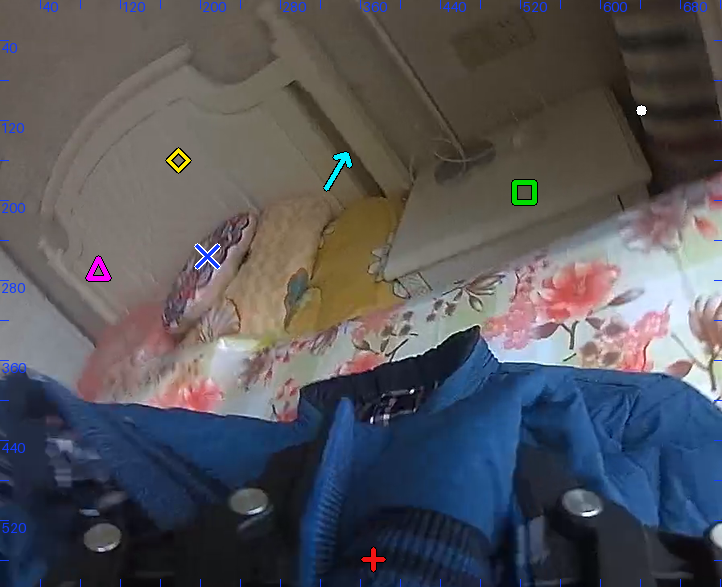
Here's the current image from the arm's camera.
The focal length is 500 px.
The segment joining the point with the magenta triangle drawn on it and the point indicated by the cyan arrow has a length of 118.8 centimetres.
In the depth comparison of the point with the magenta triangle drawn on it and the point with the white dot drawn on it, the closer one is the point with the white dot drawn on it.
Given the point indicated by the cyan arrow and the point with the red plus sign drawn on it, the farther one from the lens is the point indicated by the cyan arrow.
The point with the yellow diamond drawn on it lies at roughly 132.7 centimetres from the camera.
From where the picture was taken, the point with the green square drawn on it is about 83.8 centimetres away.
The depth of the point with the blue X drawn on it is 123.4 centimetres.
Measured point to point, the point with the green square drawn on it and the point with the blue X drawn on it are 79.5 centimetres apart.
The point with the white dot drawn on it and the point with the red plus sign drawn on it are 86.0 centimetres apart.
